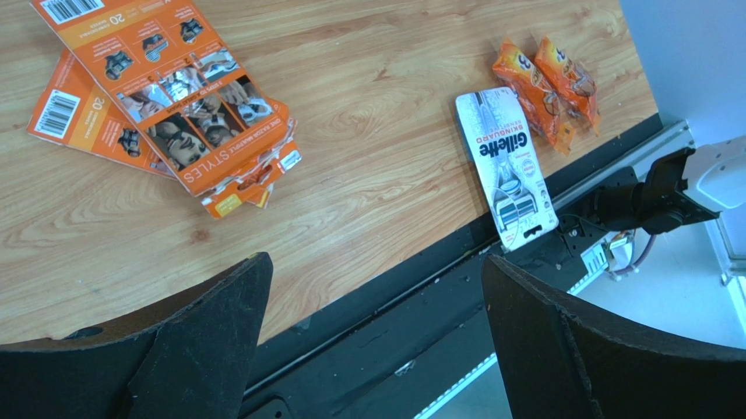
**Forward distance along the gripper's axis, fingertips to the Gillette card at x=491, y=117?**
Roughly 0.313 meters.

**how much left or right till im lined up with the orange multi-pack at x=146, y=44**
Left by 0.183 meters.

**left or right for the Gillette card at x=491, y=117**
Right.

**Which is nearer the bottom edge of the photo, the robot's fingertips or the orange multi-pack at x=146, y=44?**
The robot's fingertips.

